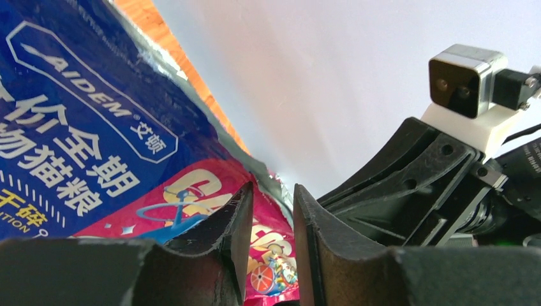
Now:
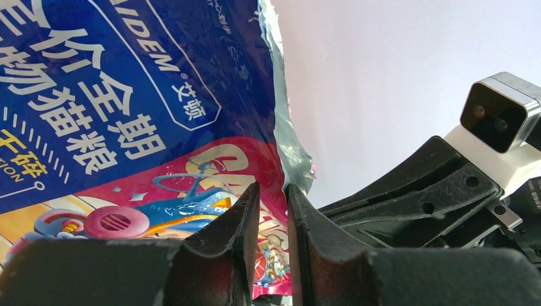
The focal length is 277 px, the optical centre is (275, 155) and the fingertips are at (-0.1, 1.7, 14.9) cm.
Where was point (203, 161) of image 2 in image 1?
[179, 190]
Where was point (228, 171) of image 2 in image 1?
[207, 196]
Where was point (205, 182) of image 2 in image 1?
[188, 209]
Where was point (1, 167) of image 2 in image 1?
[9, 221]
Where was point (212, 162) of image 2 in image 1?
[188, 190]
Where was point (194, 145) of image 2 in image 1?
[164, 175]
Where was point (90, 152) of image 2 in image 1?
[77, 196]
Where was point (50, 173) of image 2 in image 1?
[50, 220]
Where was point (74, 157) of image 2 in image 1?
[65, 203]
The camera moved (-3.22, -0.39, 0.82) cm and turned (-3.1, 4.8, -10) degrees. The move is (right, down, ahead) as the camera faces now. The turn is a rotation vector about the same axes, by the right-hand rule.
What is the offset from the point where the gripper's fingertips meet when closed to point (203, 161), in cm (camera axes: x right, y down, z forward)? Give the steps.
Same point in image 1: (179, 190)
Lens distortion: small
Without the rotation = (179, 190) rotated by (3.1, -4.8, 10) degrees = (149, 156)
Shift in x = 149 - 203 = -54 px
Pixels from centre = 149 - 275 = -126 px
Depth = (focal length × move right - pixels from centre × move ahead) / shift = (277 × (-3.22) - (-126) × 0.82) / (-54) = (-891.94 - (-103.32)) / (-54) = -788.62 / (-54) = 14.6 cm
Right of the camera = (x - centre x) × depth / focal length = (203 - 275) × 14.6 / 277 = -3.8 cm
Down from the camera = (y - centre y) × depth / focal length = (161 - 155) × 14.6 / 277 = 0.3 cm
From the fingertips = (right, down, depth) - fingertips = (-3.8, 0.3, 14.6) - (-0.1, 1.7, 14.9) = (-3.7, -1.4, -0.3) cm
Between the fingers? maybe
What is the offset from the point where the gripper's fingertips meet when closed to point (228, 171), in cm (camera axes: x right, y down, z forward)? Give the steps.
Same point in image 1: (207, 196)
Lens distortion: small
Without the rotation = (207, 196) rotated by (3.1, -4.8, 10) degrees = (177, 167)
Shift in x = 177 - 228 = -51 px
Pixels from centre = 177 - 275 = -98 px
Depth = (focal length × move right - pixels from centre × move ahead) / shift = (277 × (-3.22) - (-98) × 0.82) / (-51) = (-891.94 - (-80.36)) / (-51) = -811.58 / (-51) = 15.9 cm
Right of the camera = (x - centre x) × depth / focal length = (228 - 275) × 15.9 / 277 = -2.7 cm
Down from the camera = (y - centre y) × depth / focal length = (171 - 155) × 15.9 / 277 = 0.9 cm
From the fingertips = (right, down, depth) - fingertips = (-2.7, 0.9, 15.9) - (-0.1, 1.7, 14.9) = (-2.6, -0.8, 1.0) cm
Between the fingers? maybe
